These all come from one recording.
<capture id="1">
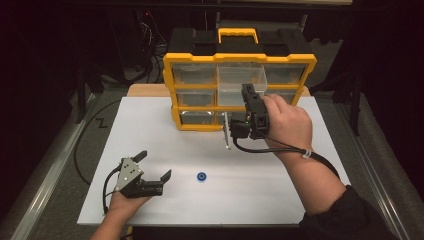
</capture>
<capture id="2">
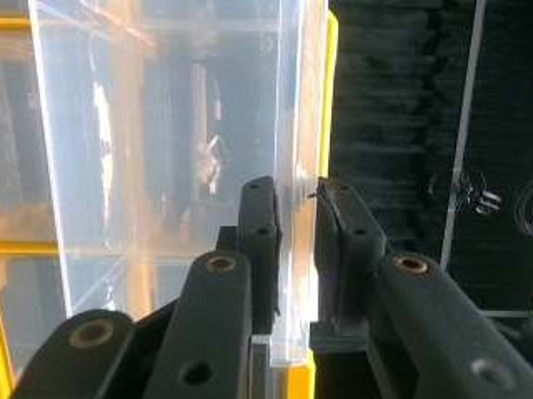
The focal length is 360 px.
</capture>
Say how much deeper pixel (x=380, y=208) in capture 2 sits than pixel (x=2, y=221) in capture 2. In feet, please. 6.0 ft
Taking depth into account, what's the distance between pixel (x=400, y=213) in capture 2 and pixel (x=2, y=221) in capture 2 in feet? 6.7 ft
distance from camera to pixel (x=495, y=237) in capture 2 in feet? 6.9 ft
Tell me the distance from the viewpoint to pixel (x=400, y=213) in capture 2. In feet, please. 6.7 ft
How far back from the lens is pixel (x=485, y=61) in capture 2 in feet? 6.4 ft
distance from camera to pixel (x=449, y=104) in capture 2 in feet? 6.4 ft
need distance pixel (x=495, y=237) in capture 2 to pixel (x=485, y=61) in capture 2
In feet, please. 3.2 ft
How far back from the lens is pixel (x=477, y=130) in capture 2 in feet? 6.5 ft
